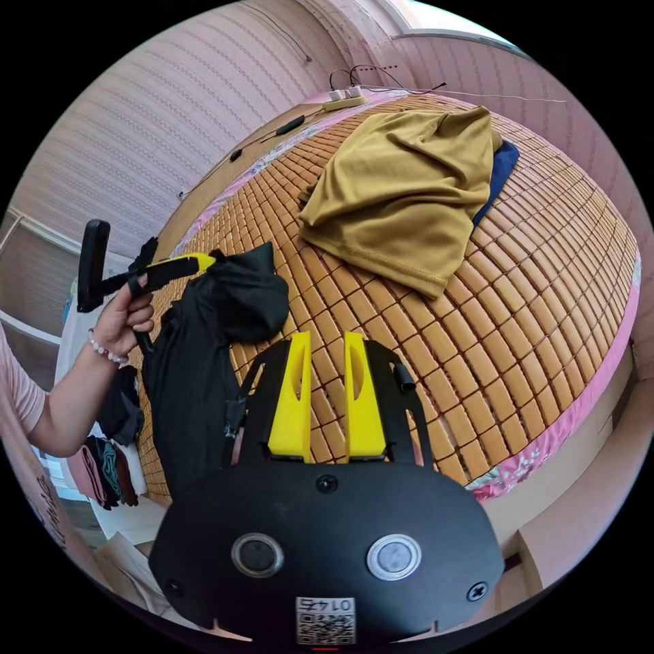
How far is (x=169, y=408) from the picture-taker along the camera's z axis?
0.343 m

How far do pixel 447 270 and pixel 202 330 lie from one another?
1.344ft

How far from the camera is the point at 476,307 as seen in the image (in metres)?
0.154

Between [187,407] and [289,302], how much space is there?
0.303m

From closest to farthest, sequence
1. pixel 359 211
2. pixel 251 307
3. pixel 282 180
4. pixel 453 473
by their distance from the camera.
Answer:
1. pixel 453 473
2. pixel 359 211
3. pixel 251 307
4. pixel 282 180

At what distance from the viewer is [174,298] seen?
1.566 feet

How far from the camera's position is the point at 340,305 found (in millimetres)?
218

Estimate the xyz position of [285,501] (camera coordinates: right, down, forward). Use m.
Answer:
(-0.011, 0.045, 0.039)

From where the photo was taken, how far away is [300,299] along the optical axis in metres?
0.245

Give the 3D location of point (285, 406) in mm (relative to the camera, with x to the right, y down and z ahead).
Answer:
(-17, 29, 72)

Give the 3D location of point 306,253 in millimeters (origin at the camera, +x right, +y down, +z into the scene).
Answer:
(-30, -116, 263)

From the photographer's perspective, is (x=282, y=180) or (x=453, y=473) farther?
(x=282, y=180)

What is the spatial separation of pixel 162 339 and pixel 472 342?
2.170 feet

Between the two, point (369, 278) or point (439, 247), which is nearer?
point (439, 247)

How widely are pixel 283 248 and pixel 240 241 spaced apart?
0.474ft

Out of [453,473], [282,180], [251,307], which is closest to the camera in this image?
[453,473]

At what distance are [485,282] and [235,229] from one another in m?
0.492

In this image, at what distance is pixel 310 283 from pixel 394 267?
0.109 metres

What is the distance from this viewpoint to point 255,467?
4.6 cm

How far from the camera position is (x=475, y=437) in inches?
5.07

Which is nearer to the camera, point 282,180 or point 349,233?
point 349,233

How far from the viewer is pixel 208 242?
45.2 cm

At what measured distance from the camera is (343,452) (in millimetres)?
178
